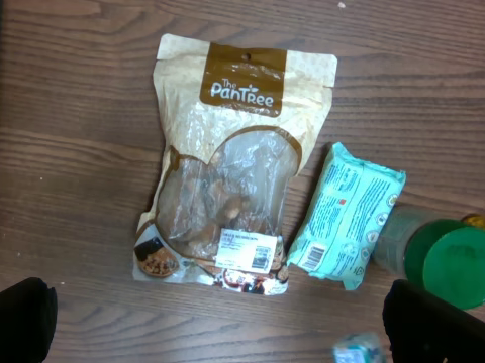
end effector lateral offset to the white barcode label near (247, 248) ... Right: 3.3 centimetres.
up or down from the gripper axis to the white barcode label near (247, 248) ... Down.
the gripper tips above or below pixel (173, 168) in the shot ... Below.
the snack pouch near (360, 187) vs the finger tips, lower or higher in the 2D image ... Higher.
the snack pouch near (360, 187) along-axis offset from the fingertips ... 18.8 centimetres.
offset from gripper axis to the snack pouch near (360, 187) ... Right: 13.4 centimetres and down: 5.9 centimetres.
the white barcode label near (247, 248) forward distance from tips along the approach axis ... 15.9 centimetres.
